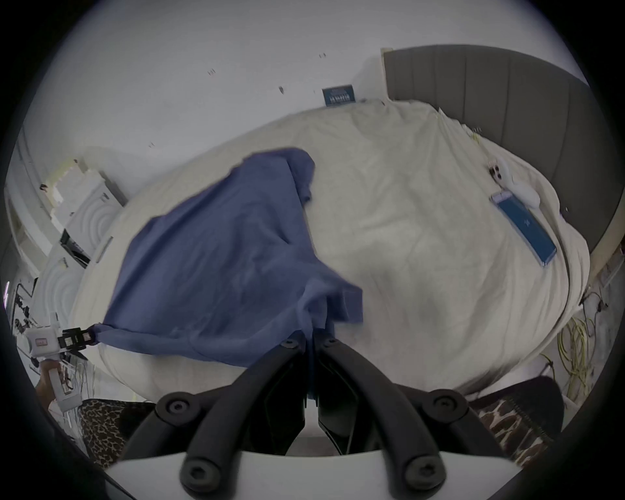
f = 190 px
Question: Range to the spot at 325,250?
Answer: roughly 235 millimetres

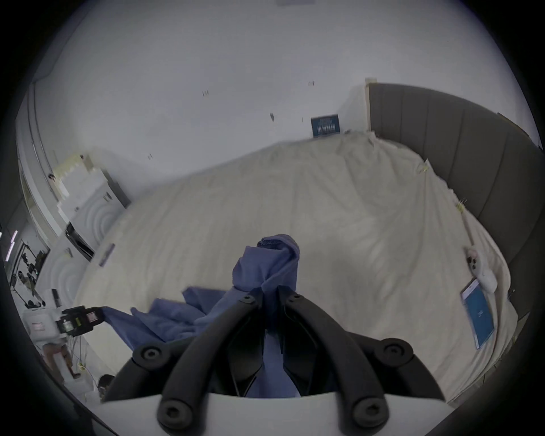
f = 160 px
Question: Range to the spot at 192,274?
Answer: roughly 381 millimetres

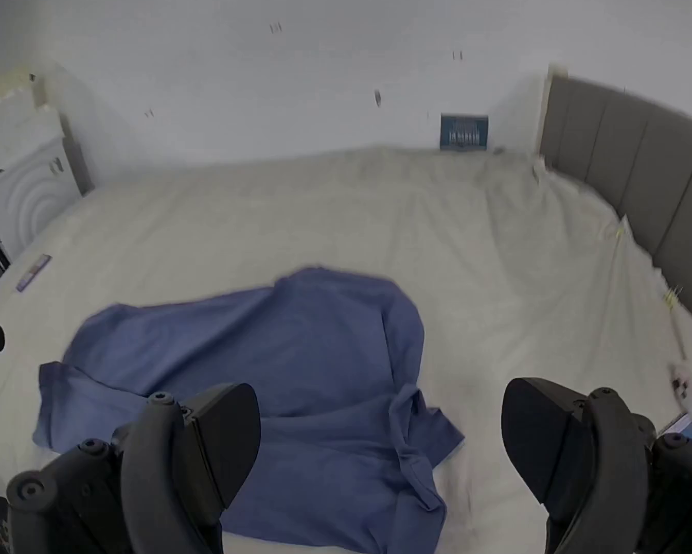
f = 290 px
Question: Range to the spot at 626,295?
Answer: roughly 312 millimetres

